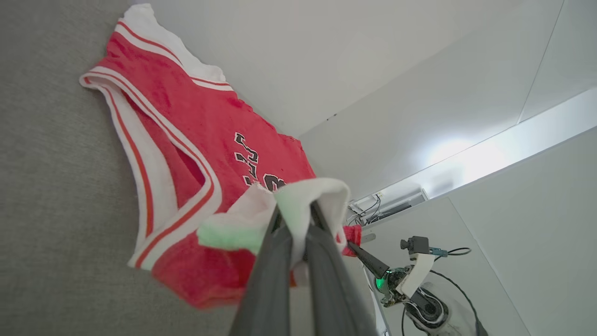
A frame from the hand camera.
Prompt: Camera distance of pixel <86, 187>?
A. 6.9 cm
B. 1.6 cm
C. 3.3 cm
D. 14.1 cm
Response: D. 14.1 cm

Prompt: What's the distance from my viewpoint to pixel <152, 285>?
A. 67.9 cm
B. 25.2 cm
C. 15.3 cm
D. 41.3 cm
Response: C. 15.3 cm

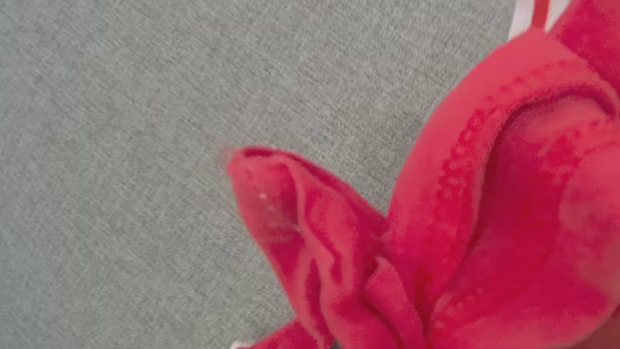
Prompt: Camera distance of pixel <227, 30>?
A. 10.4 cm
B. 29.8 cm
C. 50.6 cm
D. 17.6 cm
Response: D. 17.6 cm

Prompt: What's the distance from my viewpoint to pixel <137, 153>?
A. 9.0 cm
B. 18.5 cm
C. 26.6 cm
D. 12.9 cm
Response: B. 18.5 cm

